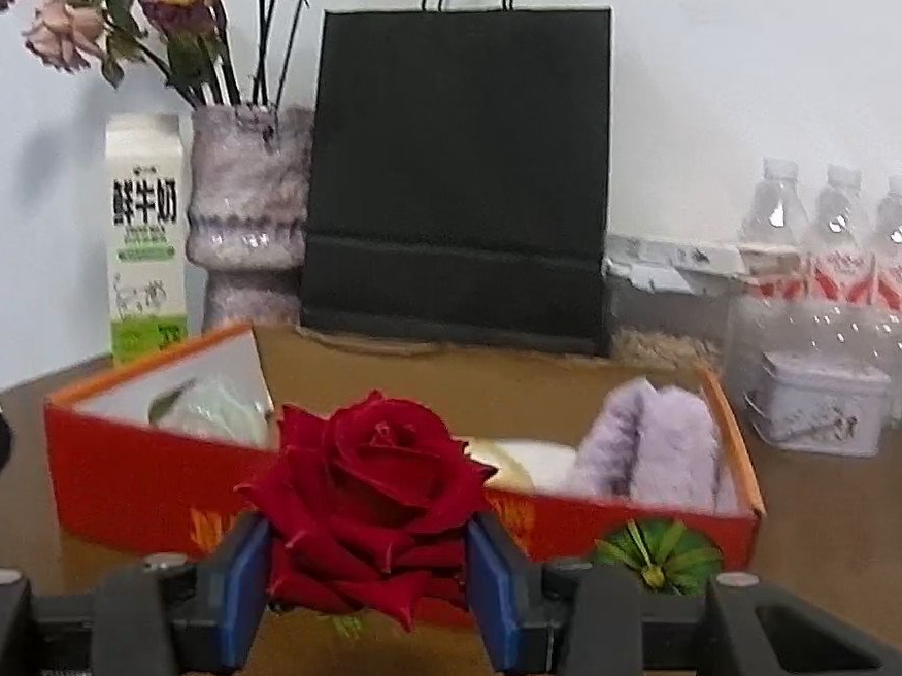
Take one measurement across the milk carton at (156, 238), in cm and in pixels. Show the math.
Actual size ≈ 7.2 cm
Edges: (106, 238), (185, 238)
Apparent size = 185 − 106 = 79 px
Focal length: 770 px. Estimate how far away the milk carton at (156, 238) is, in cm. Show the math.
Distance = focal length × actual size / apparent size = 770 × 7.2 / 79 = 70.2 cm
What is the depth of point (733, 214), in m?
0.640
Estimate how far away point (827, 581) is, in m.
0.335
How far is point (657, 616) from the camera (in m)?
0.091
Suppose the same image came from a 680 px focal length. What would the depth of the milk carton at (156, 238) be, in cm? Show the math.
Distance = focal length × actual size / apparent size = 680 × 7.2 / 79 = 62.0 cm
